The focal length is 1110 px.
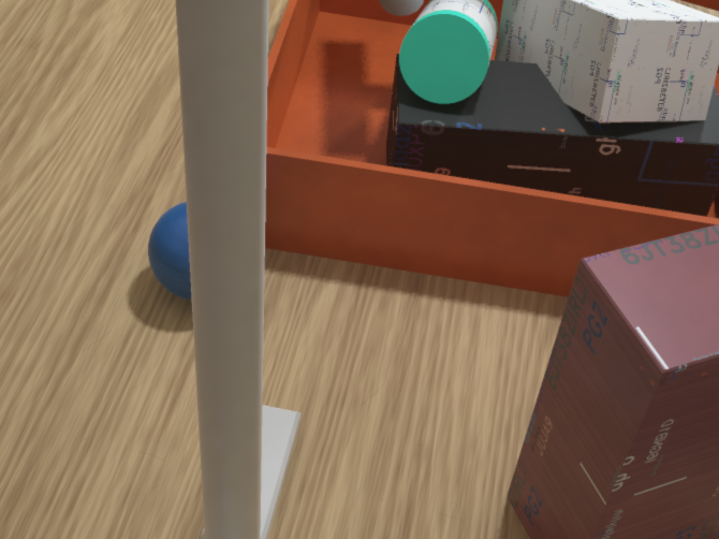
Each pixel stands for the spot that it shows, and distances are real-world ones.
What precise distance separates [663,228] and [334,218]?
0.613 feet

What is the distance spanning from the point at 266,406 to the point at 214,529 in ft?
0.31

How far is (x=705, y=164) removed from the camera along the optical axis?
0.67 meters

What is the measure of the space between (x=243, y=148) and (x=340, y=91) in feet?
1.49

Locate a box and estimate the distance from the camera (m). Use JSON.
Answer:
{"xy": [615, 49], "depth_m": 0.626}

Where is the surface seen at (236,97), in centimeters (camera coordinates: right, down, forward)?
(-3.6, -5.0, 32.5)

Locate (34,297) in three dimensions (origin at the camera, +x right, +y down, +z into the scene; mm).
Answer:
(-184, 16, 635)

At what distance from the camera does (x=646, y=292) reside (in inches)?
16.90

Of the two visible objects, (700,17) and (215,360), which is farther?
(700,17)

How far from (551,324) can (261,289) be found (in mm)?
296

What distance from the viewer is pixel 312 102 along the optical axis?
773mm

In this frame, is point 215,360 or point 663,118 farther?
point 663,118

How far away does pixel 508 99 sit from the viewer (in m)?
0.67

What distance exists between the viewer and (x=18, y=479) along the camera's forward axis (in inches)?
21.76

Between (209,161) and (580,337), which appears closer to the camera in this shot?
(209,161)

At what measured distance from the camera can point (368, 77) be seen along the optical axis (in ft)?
2.62

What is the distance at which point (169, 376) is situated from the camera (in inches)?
23.77

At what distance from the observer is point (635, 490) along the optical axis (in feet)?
1.53
